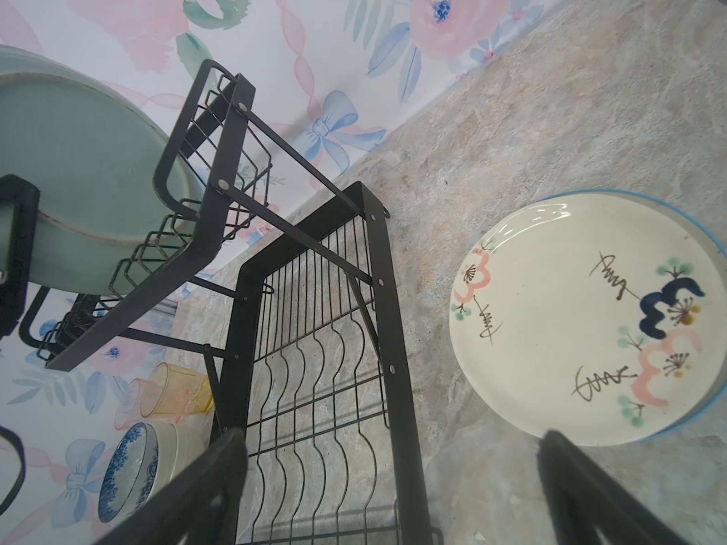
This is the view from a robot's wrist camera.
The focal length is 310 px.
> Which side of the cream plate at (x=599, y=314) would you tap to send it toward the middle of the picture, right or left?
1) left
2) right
2
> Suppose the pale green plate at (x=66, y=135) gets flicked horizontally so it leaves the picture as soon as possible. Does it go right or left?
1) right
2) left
2
